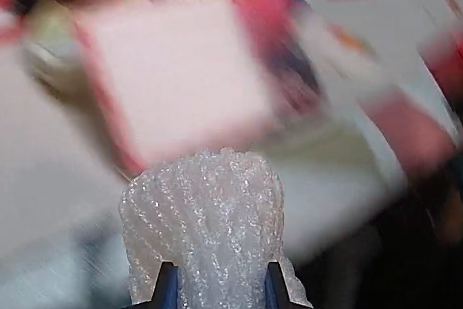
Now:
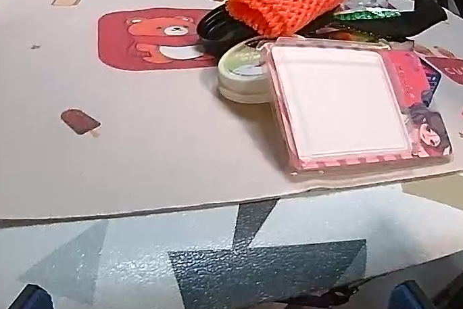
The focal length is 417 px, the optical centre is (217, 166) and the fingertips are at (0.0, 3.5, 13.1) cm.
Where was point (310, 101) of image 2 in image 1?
[142, 82]
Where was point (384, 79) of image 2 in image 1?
[233, 31]
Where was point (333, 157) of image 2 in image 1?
[179, 144]
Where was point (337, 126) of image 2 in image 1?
[179, 105]
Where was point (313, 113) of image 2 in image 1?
[147, 96]
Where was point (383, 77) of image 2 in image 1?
[231, 28]
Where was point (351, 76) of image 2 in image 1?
[190, 37]
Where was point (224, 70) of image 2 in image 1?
[40, 48]
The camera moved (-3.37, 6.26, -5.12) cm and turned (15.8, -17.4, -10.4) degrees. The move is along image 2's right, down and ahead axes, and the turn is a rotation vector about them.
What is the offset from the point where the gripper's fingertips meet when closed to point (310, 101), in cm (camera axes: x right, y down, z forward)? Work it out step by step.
Match in image 1: (142, 82)
Lens distortion: small
With the camera's turn undone = (142, 82) rotated by (-15.8, 17.4, 10.4) degrees = (276, 198)
Disparity in y = 198 - 101 = 97 px
Pixels from centre = 198 - 166 = 32 px
Depth = (focal length * move down - pixels from centre * move ahead) / disparity = (417 * 6.26 - 32 * (-5.12)) / 97 = (2610.42 - (-163.84)) / 97 = 2774.26 / 97 = 28.6 cm
Right of the camera = (x - centre x) * depth / focal length = (310 - 217) * 28.6 / 417 = 6.4 cm
Down from the camera = (y - centre y) * depth / focal length = (101 - 166) * 28.6 / 417 = -4.5 cm
From the fingertips = (right, down, depth) - fingertips = (6.4, -4.5, 28.6) - (0.0, 3.5, 13.1) = (6.4, -8.0, 15.5) cm
Between the fingers? no
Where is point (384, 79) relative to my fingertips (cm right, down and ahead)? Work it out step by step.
Match in image 1: (233, 31)
Lens distortion: large, but it mostly cancels out here
With the camera's turn undone = (233, 31) rotated by (-15.8, 17.4, 10.4) degrees = (376, 163)
Disparity in y = 163 - 79 = 84 px
Pixels from centre = 163 - 166 = -3 px
Depth = (focal length * move down - pixels from centre * move ahead) / disparity = (417 * 6.26 - (-3) * (-5.12)) / 84 = (2610.42 - 15.36) / 84 = 2595.06 / 84 = 30.9 cm
Right of the camera: about 13.4 cm
Down from the camera: about -6.9 cm
From the fingertips = (right, down, depth) - fingertips = (13.4, -6.9, 30.9) - (0.0, 3.5, 13.1) = (13.4, -10.4, 17.8) cm
Between the fingers? no
